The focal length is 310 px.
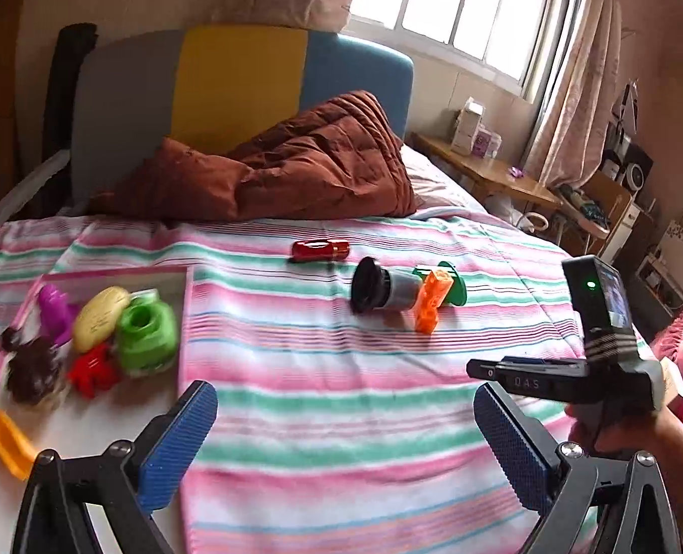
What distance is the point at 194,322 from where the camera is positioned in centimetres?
25.2

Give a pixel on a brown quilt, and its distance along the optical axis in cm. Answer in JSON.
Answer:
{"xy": [297, 166], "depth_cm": 42.1}

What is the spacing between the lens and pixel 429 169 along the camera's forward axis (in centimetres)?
70.6

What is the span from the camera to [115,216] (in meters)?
0.36

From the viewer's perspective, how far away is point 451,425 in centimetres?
22.8

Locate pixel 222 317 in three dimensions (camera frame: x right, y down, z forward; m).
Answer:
(-0.107, 0.036, 0.263)

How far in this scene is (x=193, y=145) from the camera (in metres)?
0.78

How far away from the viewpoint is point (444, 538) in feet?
0.47

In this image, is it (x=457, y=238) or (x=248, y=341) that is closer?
(x=248, y=341)

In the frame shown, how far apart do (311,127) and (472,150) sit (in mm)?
916

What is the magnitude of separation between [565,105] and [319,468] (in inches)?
70.40

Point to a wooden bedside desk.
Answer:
(493, 171)

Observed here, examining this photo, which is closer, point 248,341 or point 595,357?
point 595,357

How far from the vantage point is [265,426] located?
196mm

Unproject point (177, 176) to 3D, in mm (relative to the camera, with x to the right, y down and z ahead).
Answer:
(-206, -129, 335)

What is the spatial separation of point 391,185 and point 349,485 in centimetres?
44.7

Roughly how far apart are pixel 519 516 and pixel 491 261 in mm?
404

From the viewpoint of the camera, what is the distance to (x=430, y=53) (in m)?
1.07

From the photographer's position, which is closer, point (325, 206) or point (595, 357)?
point (595, 357)

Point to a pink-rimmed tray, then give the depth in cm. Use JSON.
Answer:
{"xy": [184, 323], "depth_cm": 21.2}
